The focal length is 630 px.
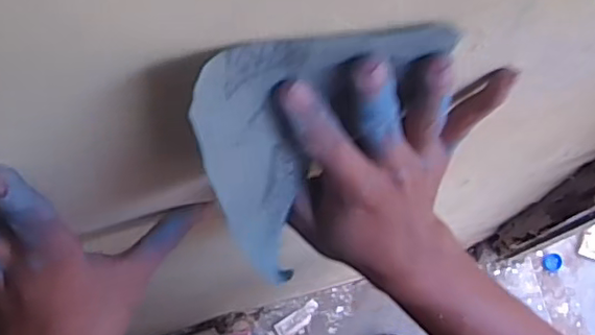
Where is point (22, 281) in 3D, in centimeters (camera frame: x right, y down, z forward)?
(-12.5, 5.2, 31.5)

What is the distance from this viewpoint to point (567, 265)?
1.38m

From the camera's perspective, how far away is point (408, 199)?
0.31 m

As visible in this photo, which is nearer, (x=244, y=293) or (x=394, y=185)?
(x=394, y=185)

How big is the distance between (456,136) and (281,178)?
92 mm

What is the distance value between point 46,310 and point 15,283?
0.062ft

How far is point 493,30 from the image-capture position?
232mm

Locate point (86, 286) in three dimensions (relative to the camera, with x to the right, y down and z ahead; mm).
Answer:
(-102, 58, 333)

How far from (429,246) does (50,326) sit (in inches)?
7.58

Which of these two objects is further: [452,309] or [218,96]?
[452,309]

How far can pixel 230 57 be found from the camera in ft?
0.66

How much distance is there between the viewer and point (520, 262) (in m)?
1.34

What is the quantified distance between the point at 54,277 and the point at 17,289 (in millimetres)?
17

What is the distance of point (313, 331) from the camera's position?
1381 millimetres

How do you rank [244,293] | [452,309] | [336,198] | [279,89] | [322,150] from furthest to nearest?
[244,293]
[452,309]
[336,198]
[322,150]
[279,89]

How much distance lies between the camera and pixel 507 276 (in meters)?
1.31

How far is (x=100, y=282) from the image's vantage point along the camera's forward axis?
0.34 m

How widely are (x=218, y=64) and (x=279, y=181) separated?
0.285 ft

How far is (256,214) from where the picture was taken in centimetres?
26.6

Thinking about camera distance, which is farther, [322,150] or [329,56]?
[322,150]

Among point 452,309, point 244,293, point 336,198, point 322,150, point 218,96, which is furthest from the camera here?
point 244,293

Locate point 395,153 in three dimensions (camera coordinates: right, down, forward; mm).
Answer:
(45, -6, 288)

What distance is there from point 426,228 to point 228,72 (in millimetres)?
177
